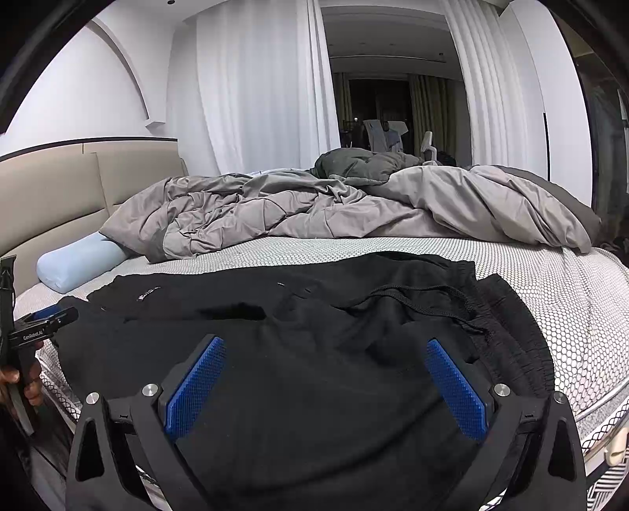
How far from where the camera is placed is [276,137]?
68.80 inches

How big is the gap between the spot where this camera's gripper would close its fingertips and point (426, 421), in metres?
0.104

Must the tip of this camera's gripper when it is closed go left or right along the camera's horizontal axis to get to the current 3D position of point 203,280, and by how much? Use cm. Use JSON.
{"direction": "left", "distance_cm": 24.7}

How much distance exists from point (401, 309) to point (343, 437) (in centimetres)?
16.4

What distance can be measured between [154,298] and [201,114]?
6.376ft

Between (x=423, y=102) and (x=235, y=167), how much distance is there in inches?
128.60

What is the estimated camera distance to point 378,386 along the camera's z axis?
0.167m

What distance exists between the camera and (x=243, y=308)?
307 mm

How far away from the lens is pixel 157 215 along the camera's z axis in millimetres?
864

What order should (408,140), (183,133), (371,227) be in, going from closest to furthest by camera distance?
(371,227) < (183,133) < (408,140)

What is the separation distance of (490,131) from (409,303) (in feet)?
6.256

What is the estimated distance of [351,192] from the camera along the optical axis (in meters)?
0.812

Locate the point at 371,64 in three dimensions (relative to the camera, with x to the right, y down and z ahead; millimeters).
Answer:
(700, -2819, 2467)

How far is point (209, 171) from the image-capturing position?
185.0 cm

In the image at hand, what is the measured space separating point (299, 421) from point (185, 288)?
391 mm

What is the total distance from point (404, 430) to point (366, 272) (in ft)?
0.955

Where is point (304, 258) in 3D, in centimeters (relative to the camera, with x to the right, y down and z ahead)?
(-4.3, -1.7, 60.3)

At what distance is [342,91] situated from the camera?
8.998ft

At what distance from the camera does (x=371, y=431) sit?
13.3 cm

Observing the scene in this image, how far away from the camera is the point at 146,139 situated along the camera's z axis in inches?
51.01

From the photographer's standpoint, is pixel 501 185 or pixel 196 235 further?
pixel 196 235

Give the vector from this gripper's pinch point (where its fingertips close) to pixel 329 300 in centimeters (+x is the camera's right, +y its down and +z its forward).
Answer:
(1.1, 1.3, 21.6)

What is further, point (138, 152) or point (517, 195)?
point (138, 152)

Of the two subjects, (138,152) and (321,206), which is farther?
(138,152)

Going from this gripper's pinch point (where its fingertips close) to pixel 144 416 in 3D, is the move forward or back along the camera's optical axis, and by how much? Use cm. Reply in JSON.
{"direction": "back", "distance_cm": 8.1}

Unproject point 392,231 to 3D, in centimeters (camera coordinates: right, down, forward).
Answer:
(20.6, -9.8, 67.8)

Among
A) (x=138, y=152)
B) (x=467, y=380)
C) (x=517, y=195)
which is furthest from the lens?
(x=138, y=152)
